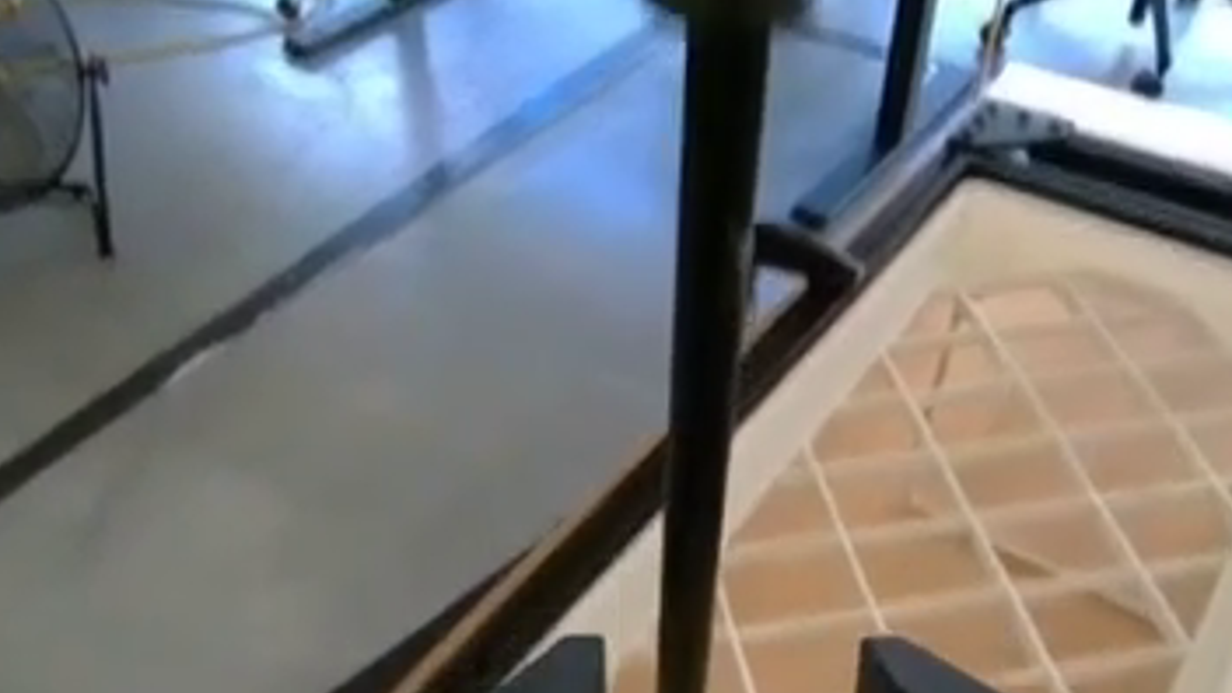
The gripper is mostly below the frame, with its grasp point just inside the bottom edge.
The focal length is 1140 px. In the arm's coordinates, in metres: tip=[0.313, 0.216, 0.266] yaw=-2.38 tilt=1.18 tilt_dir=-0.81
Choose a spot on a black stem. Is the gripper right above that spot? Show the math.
Black stem: at (715, 372)
Spot straight below the gripper: (727, 684)
Error right in the picture: about -0.003 m
Error up in the picture: about 0.006 m
Picture right, in the arm's axes = (cos(yaw), sin(yaw)) = (cos(-2.38), sin(-2.38)) = (-0.724, -0.690)
Picture up, in the arm's axes = (-sin(yaw), cos(yaw)) = (0.690, -0.724)
Move = error right * picture right + error up * picture up = -0.003 * (-0.724, -0.690) + 0.006 * (0.690, -0.724) = (0.006, -0.002) m
Target = tip + move = (0.313, 0.216) + (0.006, -0.002) = (0.319, 0.214) m
Distance to move = sqrt(0.006^2 + (-0.002)^2) = 0.006 m
Lined up (within 0.02 m)? 0.006 < 0.02, so yes
